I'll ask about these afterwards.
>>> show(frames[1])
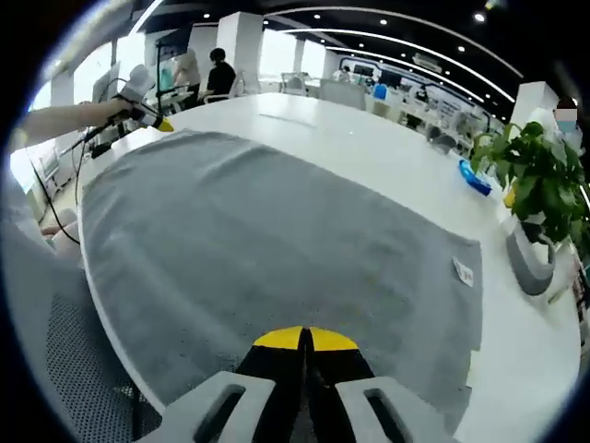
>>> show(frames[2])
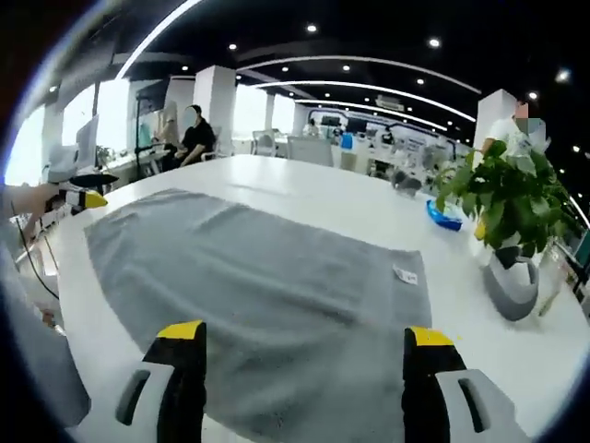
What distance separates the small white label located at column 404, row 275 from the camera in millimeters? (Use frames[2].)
270mm
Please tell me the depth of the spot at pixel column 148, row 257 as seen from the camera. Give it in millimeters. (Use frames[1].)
149mm
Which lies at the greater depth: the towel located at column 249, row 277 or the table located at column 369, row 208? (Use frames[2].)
the table
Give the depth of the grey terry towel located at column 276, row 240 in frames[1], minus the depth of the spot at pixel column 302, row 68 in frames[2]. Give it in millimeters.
-3406mm
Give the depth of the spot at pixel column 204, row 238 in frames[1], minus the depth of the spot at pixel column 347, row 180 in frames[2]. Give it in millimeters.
-583mm
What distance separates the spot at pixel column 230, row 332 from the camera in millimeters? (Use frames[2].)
165mm
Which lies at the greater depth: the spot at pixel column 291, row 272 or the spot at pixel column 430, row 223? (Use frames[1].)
the spot at pixel column 430, row 223
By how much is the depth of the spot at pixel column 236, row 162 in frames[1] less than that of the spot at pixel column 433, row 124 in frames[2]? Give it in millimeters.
3954mm
